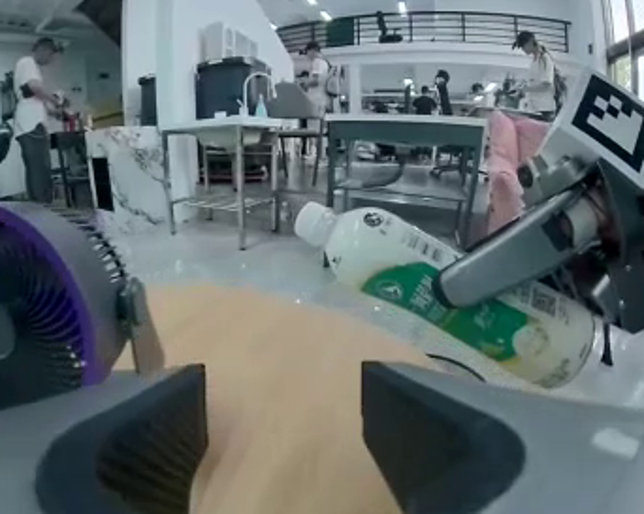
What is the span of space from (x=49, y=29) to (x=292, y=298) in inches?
173.97

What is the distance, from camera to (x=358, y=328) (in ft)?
1.155

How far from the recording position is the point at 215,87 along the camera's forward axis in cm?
181.7

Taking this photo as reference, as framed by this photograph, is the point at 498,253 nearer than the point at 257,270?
Yes

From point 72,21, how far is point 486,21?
7123mm

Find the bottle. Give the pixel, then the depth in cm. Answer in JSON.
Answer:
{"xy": [400, 268], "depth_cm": 18.5}

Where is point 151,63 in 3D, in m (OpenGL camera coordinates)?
(-1.256, 1.462, -1.599)

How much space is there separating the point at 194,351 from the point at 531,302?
32.2 centimetres

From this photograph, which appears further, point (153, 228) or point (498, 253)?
point (153, 228)

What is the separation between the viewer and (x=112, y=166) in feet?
5.266

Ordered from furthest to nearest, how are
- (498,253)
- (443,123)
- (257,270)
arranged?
(257,270) → (443,123) → (498,253)

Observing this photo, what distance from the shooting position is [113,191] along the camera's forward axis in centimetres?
165.9

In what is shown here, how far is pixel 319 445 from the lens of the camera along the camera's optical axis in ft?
0.697

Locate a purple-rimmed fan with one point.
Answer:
(16, 307)

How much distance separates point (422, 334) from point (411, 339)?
60mm

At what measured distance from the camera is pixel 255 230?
6.924 feet

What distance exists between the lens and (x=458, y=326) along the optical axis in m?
0.185

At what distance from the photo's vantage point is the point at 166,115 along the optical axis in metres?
1.792

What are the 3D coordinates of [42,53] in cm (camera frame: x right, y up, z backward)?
(-399.7, 291.5, -227.7)
